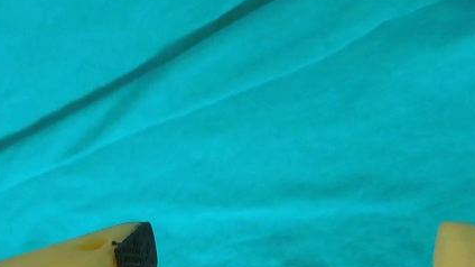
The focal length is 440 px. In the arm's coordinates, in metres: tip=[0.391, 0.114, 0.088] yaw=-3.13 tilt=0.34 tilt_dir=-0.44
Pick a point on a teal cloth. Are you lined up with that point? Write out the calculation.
Teal cloth: at (292, 36)
Where the gripper would land: (356, 113)
Error right in the picture ≈ -0.025 m
Error up in the picture ≈ 0.028 m
Picture right, in the arm's axes = (cos(yaw), sin(yaw)) = (cos(-3.13), sin(-3.13)) = (-1.000, -0.012)
Picture up, in the arm's axes = (-sin(yaw), cos(yaw)) = (0.012, -1.000)
Move = error right × picture right + error up × picture up = -0.025 × (-1.000, -0.012) + 0.028 × (0.012, -1.000) = (0.025, -0.028) m
Goal = tip + move = (0.391, 0.114) + (0.025, -0.028) = (0.416, 0.086) m
Length of the move = √(0.025² + (-0.028)²) = 0.038 m
Lined up (within 0.02 m)? 0.038 ≥ 0.02, so no
